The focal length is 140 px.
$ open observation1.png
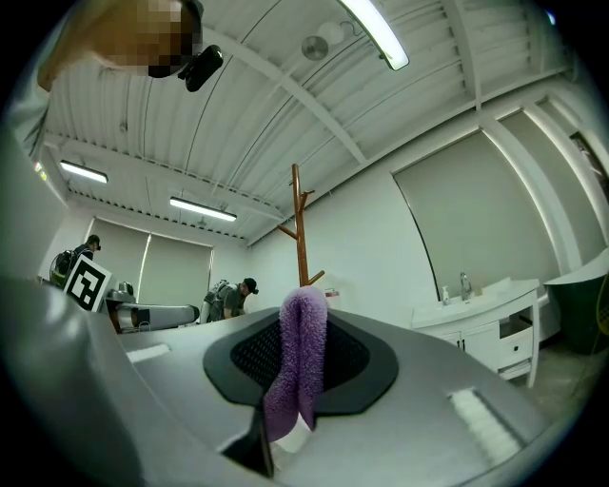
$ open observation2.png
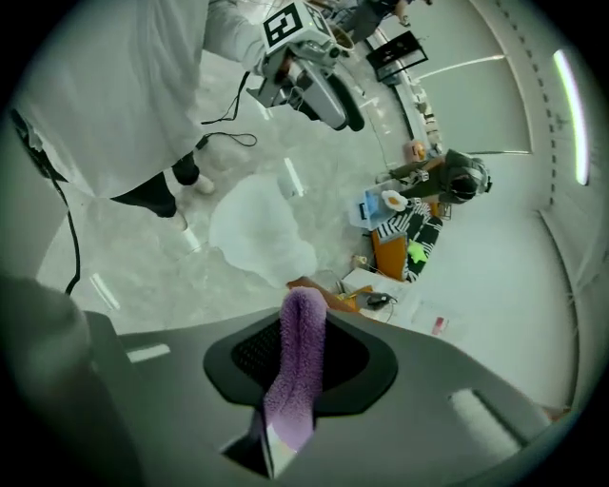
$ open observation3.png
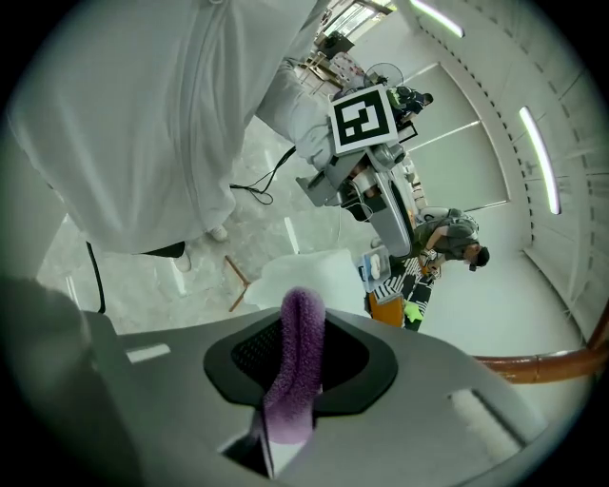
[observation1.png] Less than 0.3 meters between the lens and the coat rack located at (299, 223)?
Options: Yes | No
No
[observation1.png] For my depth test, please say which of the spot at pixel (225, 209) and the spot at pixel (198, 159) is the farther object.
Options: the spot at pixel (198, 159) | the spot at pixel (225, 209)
the spot at pixel (225, 209)
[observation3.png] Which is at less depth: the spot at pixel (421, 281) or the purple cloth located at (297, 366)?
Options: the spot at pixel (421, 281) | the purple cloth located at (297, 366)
the purple cloth located at (297, 366)
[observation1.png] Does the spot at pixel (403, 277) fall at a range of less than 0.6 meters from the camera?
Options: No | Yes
No
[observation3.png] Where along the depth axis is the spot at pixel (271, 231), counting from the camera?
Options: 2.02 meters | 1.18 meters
1.18 meters
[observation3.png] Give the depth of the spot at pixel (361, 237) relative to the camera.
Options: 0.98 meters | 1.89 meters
1.89 meters
